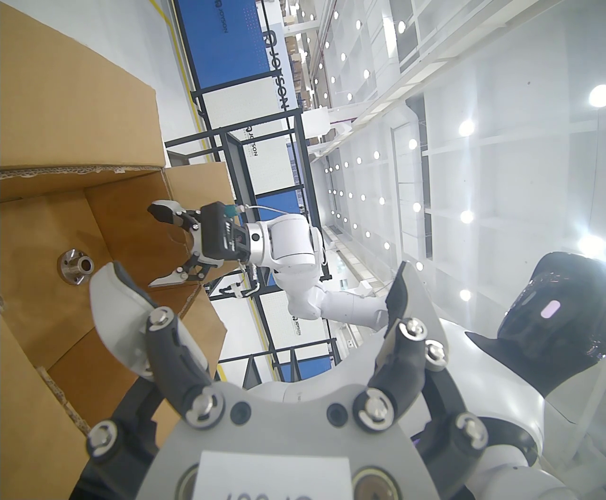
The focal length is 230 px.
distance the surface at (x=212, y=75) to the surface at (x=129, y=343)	11.3 feet
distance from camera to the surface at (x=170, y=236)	1.4 feet
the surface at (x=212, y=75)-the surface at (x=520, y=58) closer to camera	the surface at (x=212, y=75)
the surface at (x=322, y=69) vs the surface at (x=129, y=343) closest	the surface at (x=129, y=343)
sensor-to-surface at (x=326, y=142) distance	23.1 feet
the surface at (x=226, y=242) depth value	0.9 feet
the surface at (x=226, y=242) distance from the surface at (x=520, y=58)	18.8 feet
